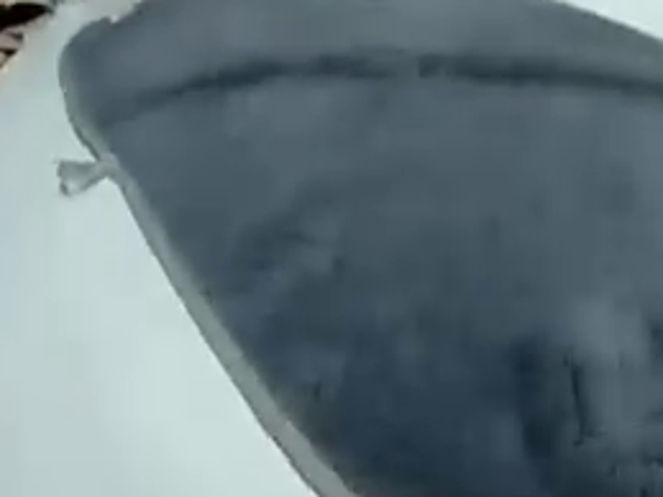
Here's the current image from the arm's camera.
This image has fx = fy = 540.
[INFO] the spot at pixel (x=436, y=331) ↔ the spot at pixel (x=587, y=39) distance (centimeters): 23.6
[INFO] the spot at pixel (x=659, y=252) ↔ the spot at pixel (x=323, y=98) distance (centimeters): 18.9
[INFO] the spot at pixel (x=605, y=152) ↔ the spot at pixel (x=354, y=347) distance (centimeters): 13.8
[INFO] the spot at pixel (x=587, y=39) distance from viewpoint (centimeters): 29.2
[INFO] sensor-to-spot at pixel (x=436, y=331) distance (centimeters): 16.5
